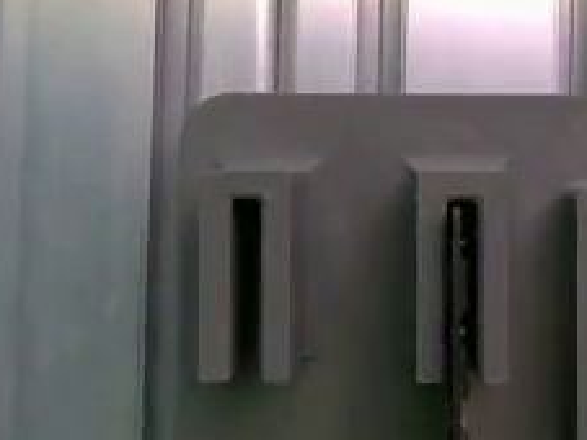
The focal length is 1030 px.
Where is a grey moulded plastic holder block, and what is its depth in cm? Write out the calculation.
Location: (246, 205)
Edges: (250, 166), (250, 363)
Size in the image = 363 - 166 = 197 px
True size ~ 3.5 cm
Depth = focal length * true size / size in the image = 1030 * 3.5 / 197 = 18.3 cm
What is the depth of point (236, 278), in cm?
17.2
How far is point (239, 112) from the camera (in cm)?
19.5
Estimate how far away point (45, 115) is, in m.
0.201
